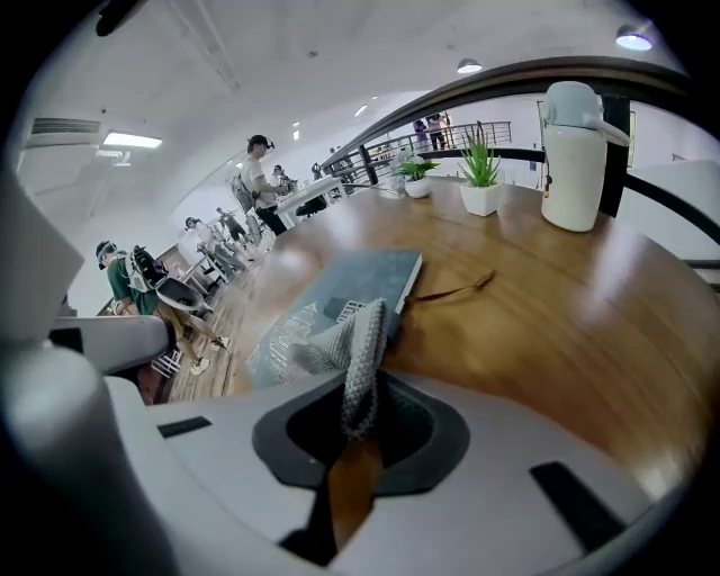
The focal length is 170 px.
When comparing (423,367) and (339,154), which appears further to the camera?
(339,154)

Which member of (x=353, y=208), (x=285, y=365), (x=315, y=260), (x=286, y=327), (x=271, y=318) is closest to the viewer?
(x=285, y=365)

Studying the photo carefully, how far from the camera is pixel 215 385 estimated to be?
113.6 cm

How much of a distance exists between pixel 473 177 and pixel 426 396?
28.1cm

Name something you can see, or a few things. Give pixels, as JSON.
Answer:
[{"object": "grey knitted cloth", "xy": [358, 339]}]

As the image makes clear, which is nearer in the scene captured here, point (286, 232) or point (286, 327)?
point (286, 327)

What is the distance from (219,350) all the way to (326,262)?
2.077 meters

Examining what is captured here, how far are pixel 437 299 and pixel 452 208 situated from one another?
0.207 meters

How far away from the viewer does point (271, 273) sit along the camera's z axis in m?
0.353

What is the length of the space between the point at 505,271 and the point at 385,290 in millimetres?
122

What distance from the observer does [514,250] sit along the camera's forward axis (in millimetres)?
149

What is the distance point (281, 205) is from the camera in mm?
1610

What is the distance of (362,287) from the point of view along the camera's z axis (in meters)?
0.177

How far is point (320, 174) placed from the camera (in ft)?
8.171

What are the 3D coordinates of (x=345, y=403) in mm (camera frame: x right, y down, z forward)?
(-9, 63, 80)

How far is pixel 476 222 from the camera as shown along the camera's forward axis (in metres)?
0.210

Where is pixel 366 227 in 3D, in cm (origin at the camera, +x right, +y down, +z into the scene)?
(0.7, -11.8, 33.1)

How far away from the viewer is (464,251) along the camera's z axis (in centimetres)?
17.9
